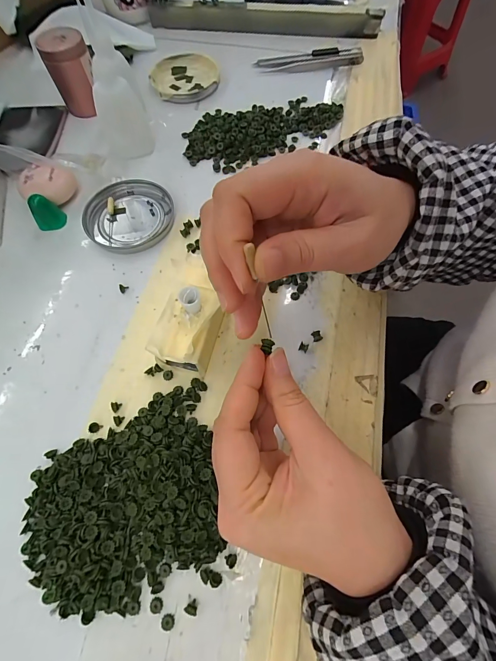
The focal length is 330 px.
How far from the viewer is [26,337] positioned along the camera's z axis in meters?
0.261

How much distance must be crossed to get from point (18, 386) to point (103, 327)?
7.1cm

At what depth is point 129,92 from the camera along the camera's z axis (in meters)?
0.298

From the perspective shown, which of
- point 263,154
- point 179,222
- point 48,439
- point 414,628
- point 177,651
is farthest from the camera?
point 263,154

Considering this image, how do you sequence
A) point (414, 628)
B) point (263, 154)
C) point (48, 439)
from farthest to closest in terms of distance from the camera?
1. point (263, 154)
2. point (48, 439)
3. point (414, 628)

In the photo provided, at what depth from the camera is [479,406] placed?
0.208 metres

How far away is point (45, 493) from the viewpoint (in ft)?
0.695

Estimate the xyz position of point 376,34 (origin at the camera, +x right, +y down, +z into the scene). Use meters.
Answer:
(0.165, -0.380, 0.409)

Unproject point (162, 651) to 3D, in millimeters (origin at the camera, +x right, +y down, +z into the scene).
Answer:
(-46, 174, 185)

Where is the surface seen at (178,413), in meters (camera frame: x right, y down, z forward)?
(-0.047, 0.056, 0.229)

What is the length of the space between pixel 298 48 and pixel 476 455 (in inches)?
19.11

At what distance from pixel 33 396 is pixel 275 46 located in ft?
1.599

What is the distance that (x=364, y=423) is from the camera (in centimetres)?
22.7

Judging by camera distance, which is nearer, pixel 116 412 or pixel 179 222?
pixel 116 412

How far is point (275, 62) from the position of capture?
1.299 ft

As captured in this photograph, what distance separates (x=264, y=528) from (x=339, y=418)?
4.20 inches

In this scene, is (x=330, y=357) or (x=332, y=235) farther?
(x=330, y=357)

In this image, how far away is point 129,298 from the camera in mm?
272

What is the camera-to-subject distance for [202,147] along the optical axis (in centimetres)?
33.2

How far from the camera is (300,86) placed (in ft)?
1.336

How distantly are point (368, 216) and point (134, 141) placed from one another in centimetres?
27.9

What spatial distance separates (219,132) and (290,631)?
1.307ft

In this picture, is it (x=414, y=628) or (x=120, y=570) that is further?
(x=120, y=570)
